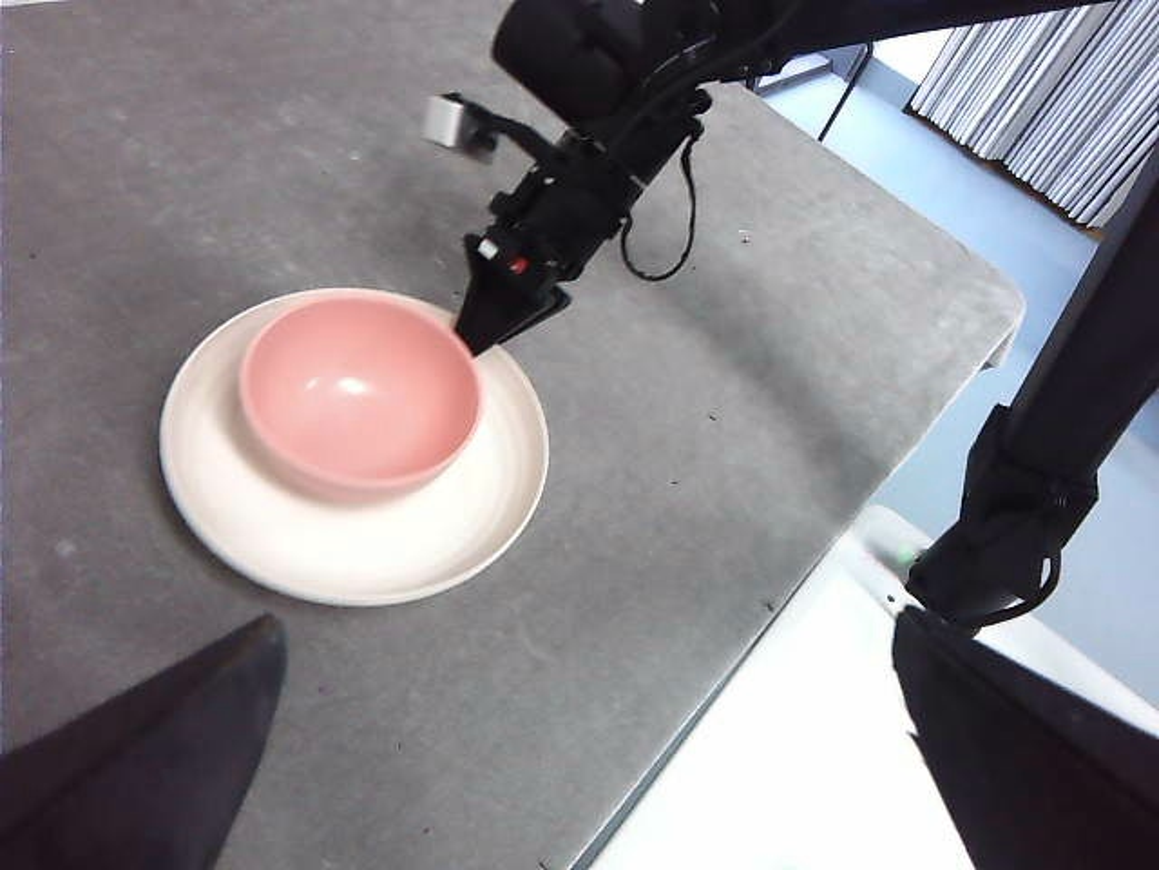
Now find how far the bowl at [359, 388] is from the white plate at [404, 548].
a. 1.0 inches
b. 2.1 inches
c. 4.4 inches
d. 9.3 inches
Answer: c
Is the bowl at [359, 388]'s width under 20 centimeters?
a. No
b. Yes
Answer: b
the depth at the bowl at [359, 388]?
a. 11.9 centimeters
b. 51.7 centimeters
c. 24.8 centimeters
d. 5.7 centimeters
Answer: b
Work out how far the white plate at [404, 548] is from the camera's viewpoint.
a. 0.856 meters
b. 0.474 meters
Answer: b
